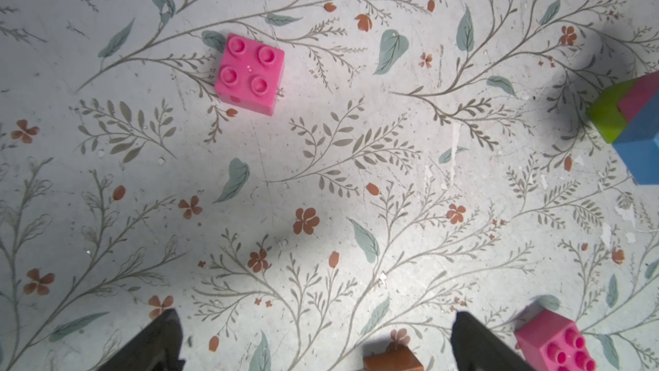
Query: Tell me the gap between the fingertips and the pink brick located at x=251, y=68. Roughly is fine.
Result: approximately 123 millimetres
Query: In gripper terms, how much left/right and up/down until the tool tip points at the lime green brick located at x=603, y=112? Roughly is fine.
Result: right by 210 millimetres, up by 40 millimetres
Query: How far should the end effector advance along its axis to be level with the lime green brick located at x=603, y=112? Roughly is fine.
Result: approximately 134 millimetres
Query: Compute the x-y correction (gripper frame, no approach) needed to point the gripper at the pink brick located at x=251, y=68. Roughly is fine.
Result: left by 40 millimetres, up by 73 millimetres
